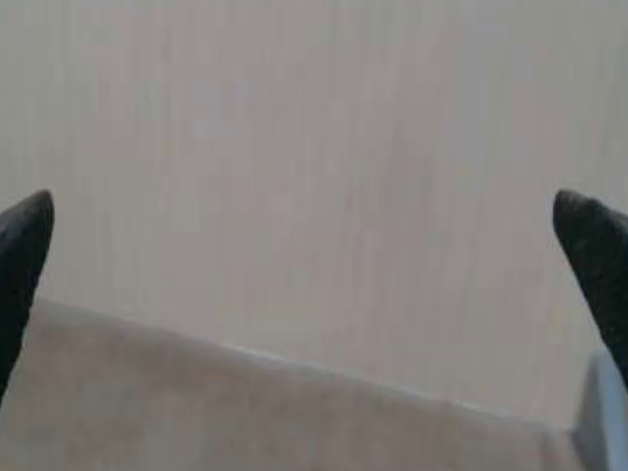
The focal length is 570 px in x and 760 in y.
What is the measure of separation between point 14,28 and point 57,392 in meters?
0.404

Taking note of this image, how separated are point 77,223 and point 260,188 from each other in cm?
31.3

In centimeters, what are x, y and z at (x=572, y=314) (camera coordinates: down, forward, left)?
(8.0, 81.6, -34.7)

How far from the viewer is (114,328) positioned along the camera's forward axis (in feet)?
2.986

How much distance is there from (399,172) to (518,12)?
0.674 feet

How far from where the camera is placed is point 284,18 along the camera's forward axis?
73.2 cm

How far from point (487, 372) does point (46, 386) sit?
0.636 metres

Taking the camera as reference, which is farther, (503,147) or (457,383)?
(457,383)

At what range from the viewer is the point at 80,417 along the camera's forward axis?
0.743 metres

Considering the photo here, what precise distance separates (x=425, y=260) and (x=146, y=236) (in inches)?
16.57

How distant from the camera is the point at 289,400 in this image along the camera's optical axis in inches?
33.36

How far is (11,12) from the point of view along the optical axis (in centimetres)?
78.1

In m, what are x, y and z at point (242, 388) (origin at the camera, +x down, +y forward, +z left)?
(0.170, 0.849, 0.108)

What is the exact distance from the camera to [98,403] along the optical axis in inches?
30.31

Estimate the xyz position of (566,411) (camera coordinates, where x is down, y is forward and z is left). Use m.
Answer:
(0.190, 0.869, -0.360)

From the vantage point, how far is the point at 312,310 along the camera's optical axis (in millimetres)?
875

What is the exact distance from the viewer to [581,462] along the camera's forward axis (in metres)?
0.838

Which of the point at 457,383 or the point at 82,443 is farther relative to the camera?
the point at 457,383

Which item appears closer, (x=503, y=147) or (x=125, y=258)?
(x=503, y=147)

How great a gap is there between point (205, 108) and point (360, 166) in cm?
22.5

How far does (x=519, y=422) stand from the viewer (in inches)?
34.90
